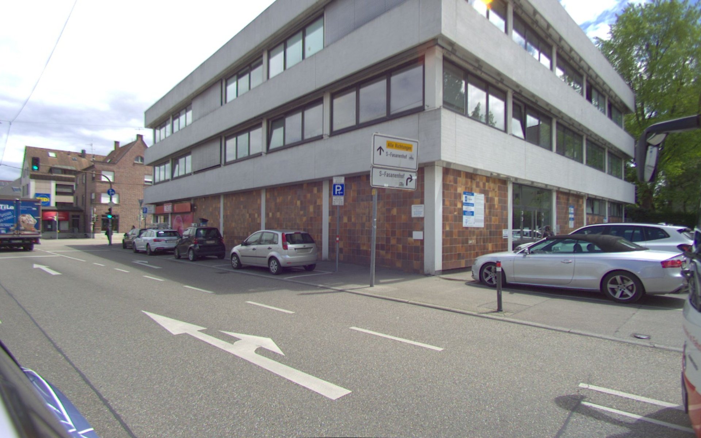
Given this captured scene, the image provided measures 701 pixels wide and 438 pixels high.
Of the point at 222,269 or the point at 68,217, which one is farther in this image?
the point at 68,217

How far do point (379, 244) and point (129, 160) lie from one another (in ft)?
167

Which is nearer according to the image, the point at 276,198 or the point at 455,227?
the point at 455,227

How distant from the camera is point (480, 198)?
523 inches

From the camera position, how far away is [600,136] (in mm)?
22519

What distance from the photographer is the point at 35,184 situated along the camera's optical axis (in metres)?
61.3

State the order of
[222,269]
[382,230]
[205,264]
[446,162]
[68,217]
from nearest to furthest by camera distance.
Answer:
1. [446,162]
2. [382,230]
3. [222,269]
4. [205,264]
5. [68,217]

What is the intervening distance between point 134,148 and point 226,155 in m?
37.2

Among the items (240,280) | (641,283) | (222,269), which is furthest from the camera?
(222,269)

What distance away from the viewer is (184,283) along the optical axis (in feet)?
34.2

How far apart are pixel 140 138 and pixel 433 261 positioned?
177 feet

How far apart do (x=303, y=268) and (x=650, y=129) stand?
35437 millimetres

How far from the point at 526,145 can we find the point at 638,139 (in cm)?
2639

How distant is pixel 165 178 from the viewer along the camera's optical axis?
32.3m

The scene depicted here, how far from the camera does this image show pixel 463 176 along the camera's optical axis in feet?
40.9

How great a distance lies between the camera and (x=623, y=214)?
29056 millimetres

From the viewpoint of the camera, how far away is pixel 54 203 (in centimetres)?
6311

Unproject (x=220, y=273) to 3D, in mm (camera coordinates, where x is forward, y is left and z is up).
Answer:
(13082, 4462, -1941)

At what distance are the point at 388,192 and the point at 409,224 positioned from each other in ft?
4.67

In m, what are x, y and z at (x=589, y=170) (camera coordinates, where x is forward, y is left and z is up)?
(20.60, -13.79, 2.60)

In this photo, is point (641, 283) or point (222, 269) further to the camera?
point (222, 269)

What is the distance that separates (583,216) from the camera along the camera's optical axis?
71.6ft

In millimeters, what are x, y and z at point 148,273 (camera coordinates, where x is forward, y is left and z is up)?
(12777, 6886, -1910)
